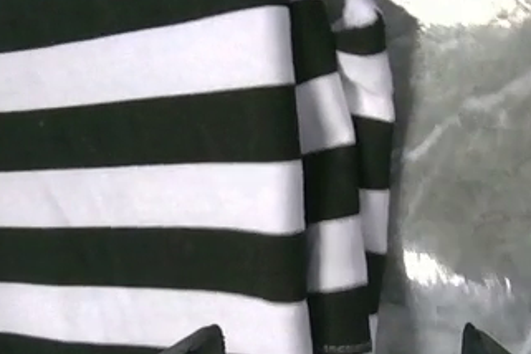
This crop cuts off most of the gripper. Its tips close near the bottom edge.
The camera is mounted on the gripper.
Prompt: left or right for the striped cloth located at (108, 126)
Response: left

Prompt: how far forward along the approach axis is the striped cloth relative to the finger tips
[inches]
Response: 2.9

